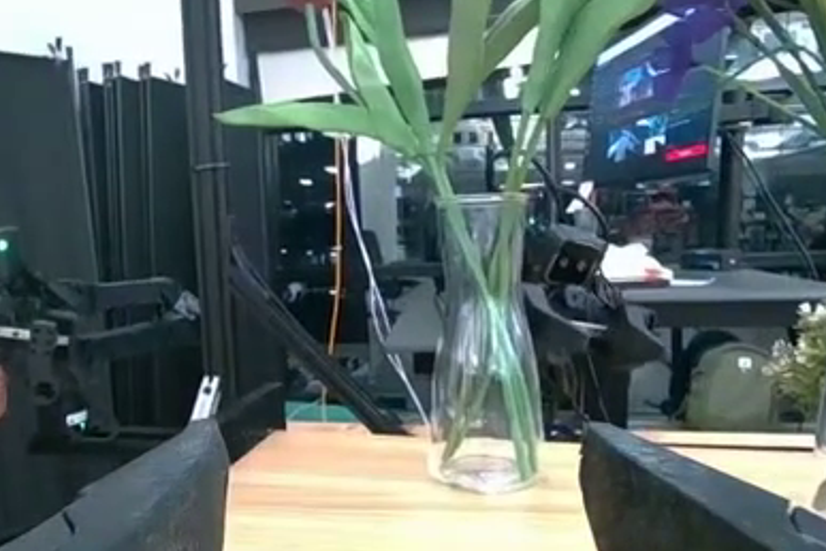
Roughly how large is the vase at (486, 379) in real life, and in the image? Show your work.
True span ≈ 14.2 cm
Edge pixels: (486, 195), (486, 492)
Apparent span = 492 − 195 = 297 px
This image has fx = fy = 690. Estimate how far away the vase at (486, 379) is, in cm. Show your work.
Distance = focal length × true span ÷ apparent span = 690 × 14.2 ÷ 297 = 33.0 cm
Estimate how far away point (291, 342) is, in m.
0.79
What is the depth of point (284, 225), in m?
3.91
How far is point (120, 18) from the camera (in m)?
2.79
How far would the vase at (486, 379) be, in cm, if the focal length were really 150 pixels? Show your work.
Distance = focal length × true span ÷ apparent span = 150 × 14.2 ÷ 297 = 7.2 cm
